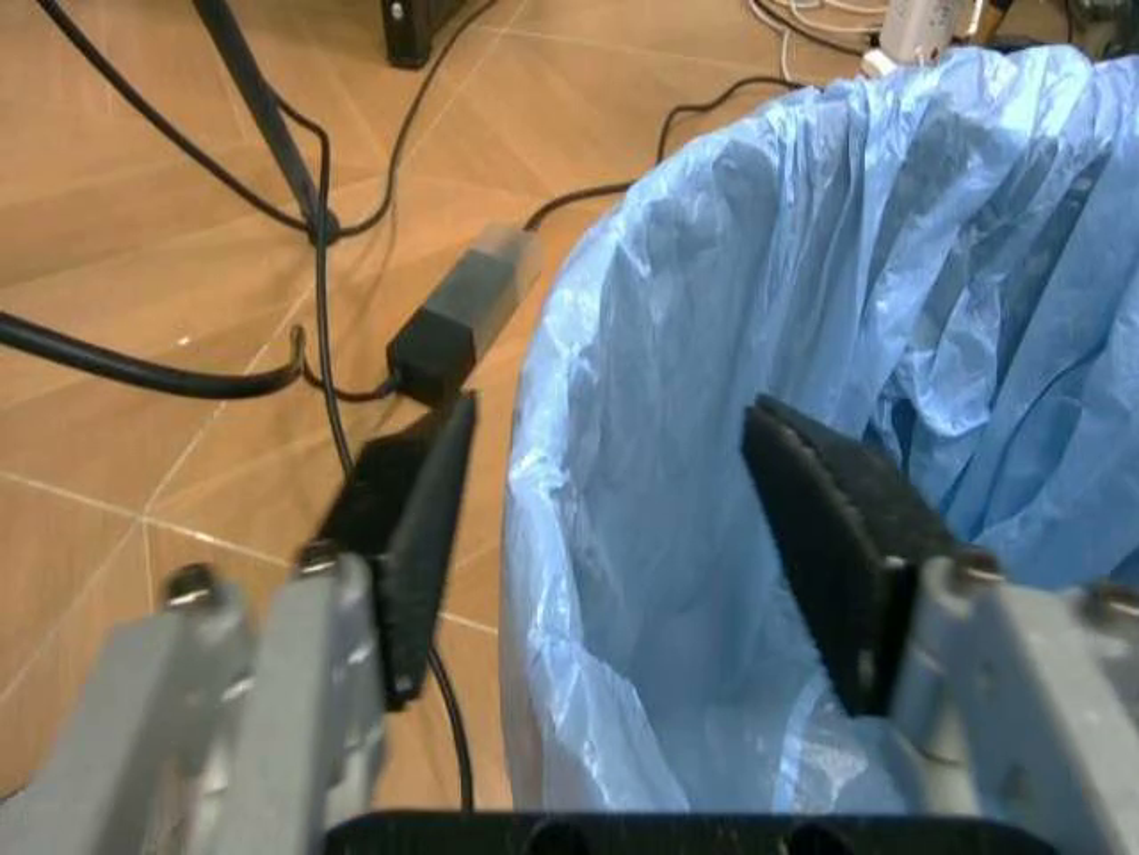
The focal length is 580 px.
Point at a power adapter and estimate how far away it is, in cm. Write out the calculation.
Position in the image: (440, 342)
Endpoints: (404, 395), (517, 230)
Span in pixels = √((517 − 404)² + (395 − 230)²) = 200 px
Actual span ≈ 16.8 cm
Distance = focal length × actual span ÷ span in pixels = 580 × 16.8 ÷ 200 = 48.7 cm
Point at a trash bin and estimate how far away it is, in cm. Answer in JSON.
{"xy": [899, 257], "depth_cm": 17.3}
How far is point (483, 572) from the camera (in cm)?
38.4
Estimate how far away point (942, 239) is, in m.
0.17
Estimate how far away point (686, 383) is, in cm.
17.4
